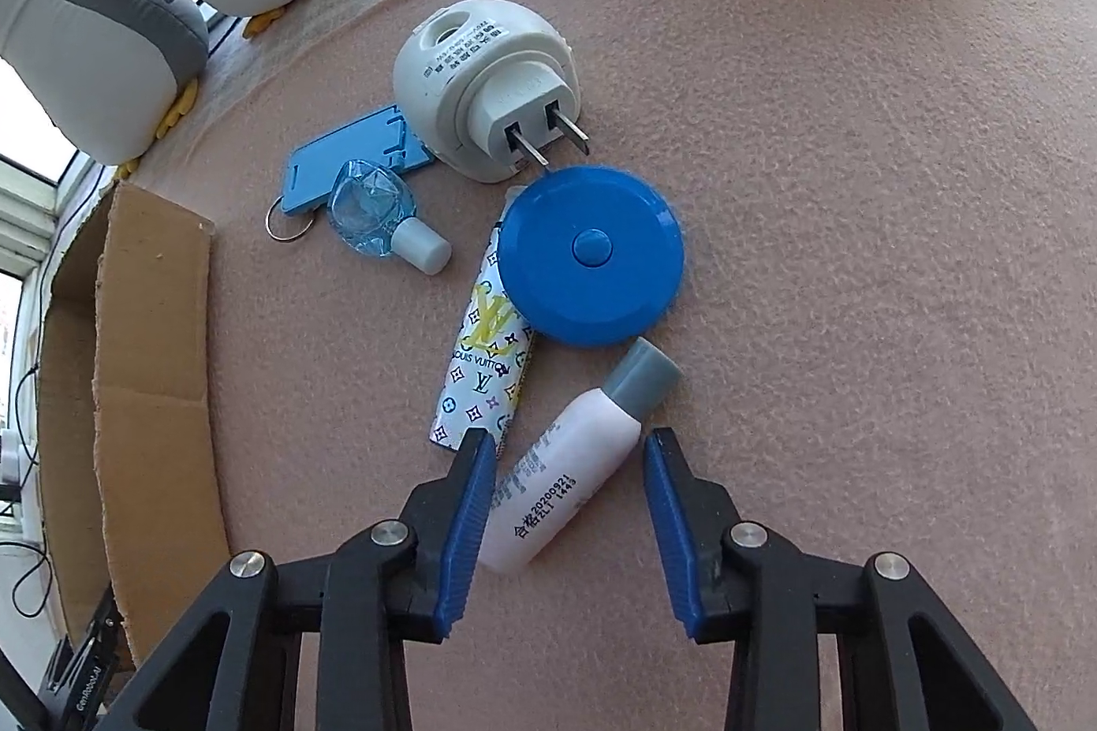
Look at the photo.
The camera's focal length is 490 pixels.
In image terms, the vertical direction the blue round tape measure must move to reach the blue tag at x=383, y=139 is up.
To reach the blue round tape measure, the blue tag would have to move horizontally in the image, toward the right.
